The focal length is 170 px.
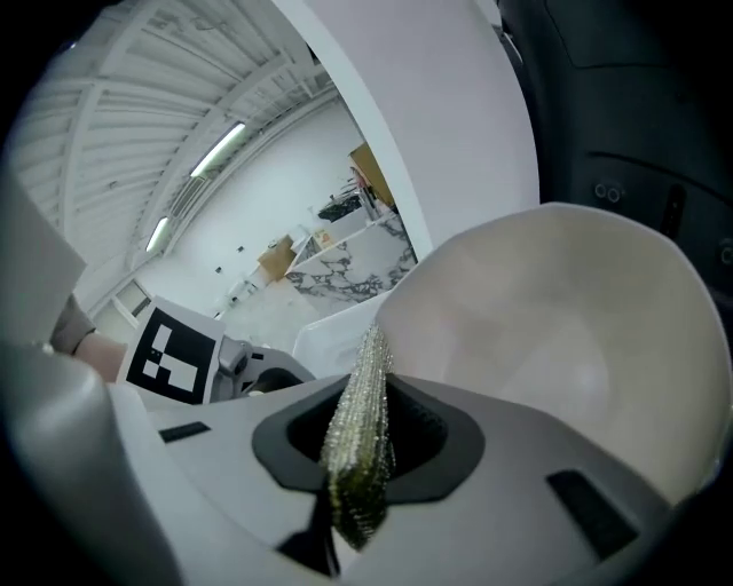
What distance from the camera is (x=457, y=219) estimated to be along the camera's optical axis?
9.68 inches

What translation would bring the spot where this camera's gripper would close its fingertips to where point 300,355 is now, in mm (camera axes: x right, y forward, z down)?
(-107, 153, 49)

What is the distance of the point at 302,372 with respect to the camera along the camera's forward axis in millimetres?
184

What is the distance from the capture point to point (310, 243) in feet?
2.851

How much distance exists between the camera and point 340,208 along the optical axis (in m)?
1.270

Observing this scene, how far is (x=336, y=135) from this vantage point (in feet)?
8.652

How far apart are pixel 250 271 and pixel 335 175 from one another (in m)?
3.265

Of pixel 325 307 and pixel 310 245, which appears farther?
pixel 310 245

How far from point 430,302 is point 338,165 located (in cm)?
383.6

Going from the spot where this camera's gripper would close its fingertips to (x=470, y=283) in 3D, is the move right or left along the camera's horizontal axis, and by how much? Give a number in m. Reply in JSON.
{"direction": "right", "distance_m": 0.126}

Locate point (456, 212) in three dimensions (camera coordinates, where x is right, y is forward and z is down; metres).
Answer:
(0.131, 0.239, -0.123)

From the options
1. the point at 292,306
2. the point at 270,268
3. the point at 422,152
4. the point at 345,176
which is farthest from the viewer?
the point at 270,268

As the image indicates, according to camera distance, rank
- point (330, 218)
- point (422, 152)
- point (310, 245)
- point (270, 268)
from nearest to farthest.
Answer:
point (422, 152) < point (310, 245) < point (330, 218) < point (270, 268)

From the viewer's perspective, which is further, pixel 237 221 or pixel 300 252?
pixel 237 221

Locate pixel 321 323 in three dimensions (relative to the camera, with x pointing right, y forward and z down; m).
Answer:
(-0.085, 0.285, 0.054)

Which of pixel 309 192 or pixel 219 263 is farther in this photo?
pixel 219 263

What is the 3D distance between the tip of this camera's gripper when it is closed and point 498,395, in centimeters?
14.7

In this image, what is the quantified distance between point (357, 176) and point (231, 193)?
3.573 metres

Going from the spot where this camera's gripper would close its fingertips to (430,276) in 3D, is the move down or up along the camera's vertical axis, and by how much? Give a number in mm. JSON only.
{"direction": "up", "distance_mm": 71}

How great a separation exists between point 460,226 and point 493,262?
102 mm

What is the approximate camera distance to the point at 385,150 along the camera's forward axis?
0.239 meters

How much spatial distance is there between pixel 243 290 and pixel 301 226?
2.234m

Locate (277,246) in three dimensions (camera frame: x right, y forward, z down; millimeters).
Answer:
(-1992, 3384, -962)

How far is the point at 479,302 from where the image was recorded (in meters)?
0.191

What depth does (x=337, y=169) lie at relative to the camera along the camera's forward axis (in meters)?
3.039

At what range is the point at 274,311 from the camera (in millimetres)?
2699

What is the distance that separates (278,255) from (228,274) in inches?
85.65
